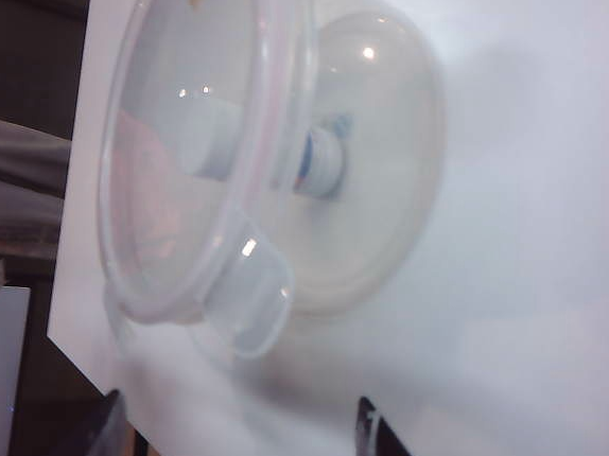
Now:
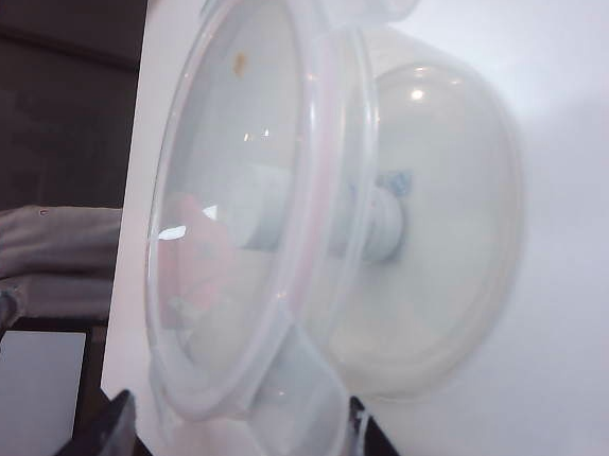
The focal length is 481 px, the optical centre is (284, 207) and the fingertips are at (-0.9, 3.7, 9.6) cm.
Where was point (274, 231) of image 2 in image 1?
[224, 160]
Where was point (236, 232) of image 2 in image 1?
[188, 159]
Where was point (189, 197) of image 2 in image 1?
[142, 127]
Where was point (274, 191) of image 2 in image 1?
[225, 121]
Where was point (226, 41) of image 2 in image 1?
out of view
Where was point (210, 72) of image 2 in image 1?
[165, 5]
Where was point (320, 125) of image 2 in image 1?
[271, 57]
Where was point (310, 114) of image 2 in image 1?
[262, 46]
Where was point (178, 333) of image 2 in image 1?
[134, 255]
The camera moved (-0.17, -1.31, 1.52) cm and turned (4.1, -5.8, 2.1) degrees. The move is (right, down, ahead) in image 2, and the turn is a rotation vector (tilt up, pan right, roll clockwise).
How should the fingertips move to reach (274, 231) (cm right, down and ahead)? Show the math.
Same point in image 1: (224, 160)
Lens distortion: small
Corrected for the turn = (224, 160) rotated by (-4.1, 5.8, -2.1) degrees = (272, 196)
Shift in y = 196 − 231 = -35 px
Pixels from centre = 196 − 207 = -11 px
Depth = (focal length × move down − pixels from centre × move ahead) ÷ shift = (481 × (-1.31) − (-11) × 1.52) ÷ (-35) = (-630.11 − (-16.72)) ÷ (-35) = -613.39 ÷ (-35) = 17.5 cm
Right of the camera = (x − centre x) × depth ÷ focal length = (274 − 284) × 17.5 ÷ 481 = -0.4 cm
Down from the camera = (y − centre y) × depth ÷ focal length = (231 − 207) × 17.5 ÷ 481 = 0.9 cm
Offset = (right, down, depth) − fingertips = (-0.4, 0.9, 17.5) − (-0.9, 3.7, 9.6) = (0.5, -2.8, 7.9) cm
Between the fingers? no
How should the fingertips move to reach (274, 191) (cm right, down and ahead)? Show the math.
Same point in image 1: (225, 121)
Lens distortion: small
Corrected for the turn = (225, 121) rotated by (-4.1, 5.8, -2.1) degrees = (272, 158)
Shift in y = 158 − 191 = -33 px
Pixels from centre = 158 − 207 = -49 px
Depth = (focal length × move down − pixels from centre × move ahead) ÷ shift = (481 × (-1.31) − (-49) × 1.52) ÷ (-33) = (-630.11 − (-74.48)) ÷ (-33) = -555.63 ÷ (-33) = 16.8 cm
Right of the camera = (x − centre x) × depth ÷ focal length = (274 − 284) × 16.8 ÷ 481 = -0.3 cm
Down from the camera = (y − centre y) × depth ÷ focal length = (191 − 207) × 16.8 ÷ 481 = -0.6 cm
Offset = (right, down, depth) − fingertips = (-0.3, -0.6, 16.8) − (-0.9, 3.7, 9.6) = (0.6, -4.3, 7.2) cm
Between the fingers? no
